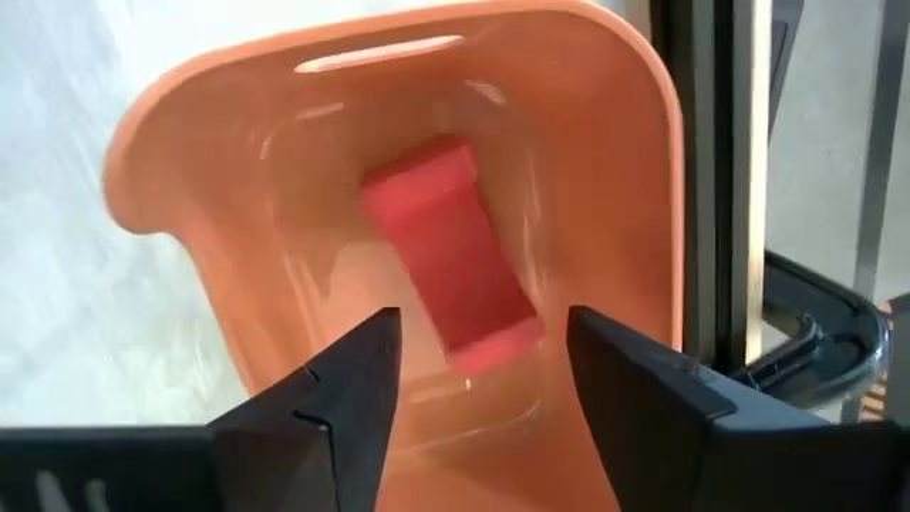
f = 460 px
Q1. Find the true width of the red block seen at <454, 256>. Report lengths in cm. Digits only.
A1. 3.0

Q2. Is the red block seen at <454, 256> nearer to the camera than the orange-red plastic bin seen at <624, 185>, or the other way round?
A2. orange-red plastic bin

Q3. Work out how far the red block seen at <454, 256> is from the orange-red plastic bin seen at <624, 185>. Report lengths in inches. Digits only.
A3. 2.2

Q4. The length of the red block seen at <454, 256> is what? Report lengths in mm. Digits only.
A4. 71

